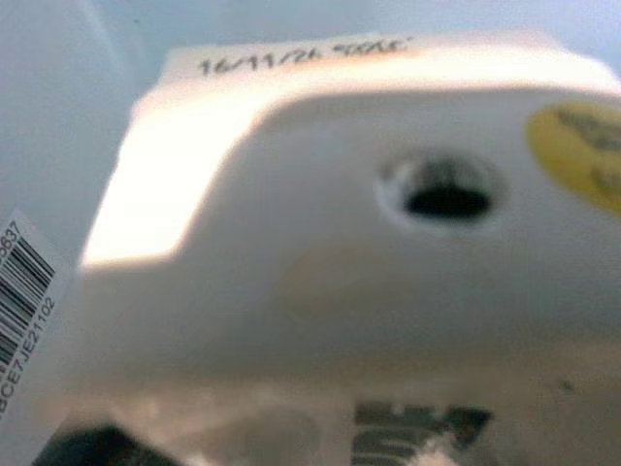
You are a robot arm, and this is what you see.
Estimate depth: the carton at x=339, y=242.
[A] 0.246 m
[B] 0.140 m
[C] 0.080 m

C

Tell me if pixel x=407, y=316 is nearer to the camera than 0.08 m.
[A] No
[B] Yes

B

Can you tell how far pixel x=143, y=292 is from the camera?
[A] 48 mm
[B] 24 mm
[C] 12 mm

A

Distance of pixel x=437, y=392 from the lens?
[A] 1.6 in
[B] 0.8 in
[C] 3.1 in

A

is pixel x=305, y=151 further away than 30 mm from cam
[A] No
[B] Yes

B

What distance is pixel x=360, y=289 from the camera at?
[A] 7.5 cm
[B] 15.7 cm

A

